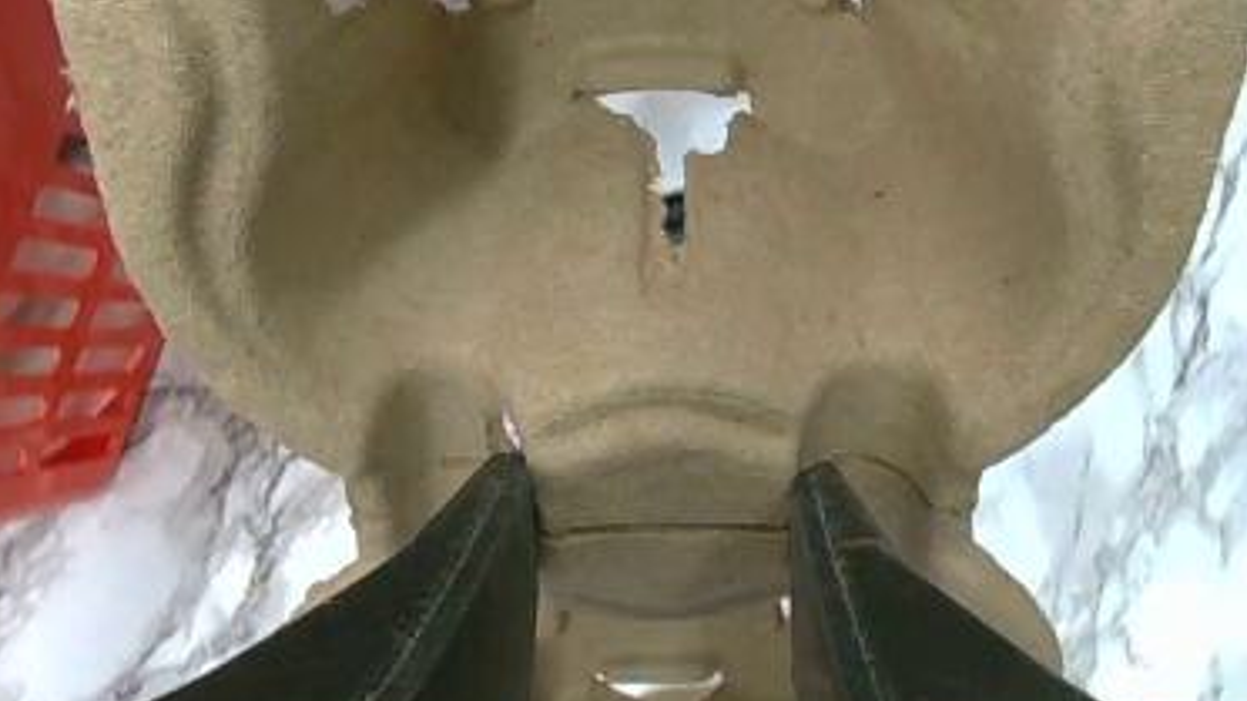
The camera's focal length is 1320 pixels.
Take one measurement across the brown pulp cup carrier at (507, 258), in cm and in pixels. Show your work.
Physical span ≈ 10.1 cm
Endpoints: (125, 258), (1184, 258)
Span in pixels = 1184 - 125 = 1059 px
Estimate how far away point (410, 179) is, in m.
0.144
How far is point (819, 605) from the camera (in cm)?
11.0
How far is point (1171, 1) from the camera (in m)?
0.113
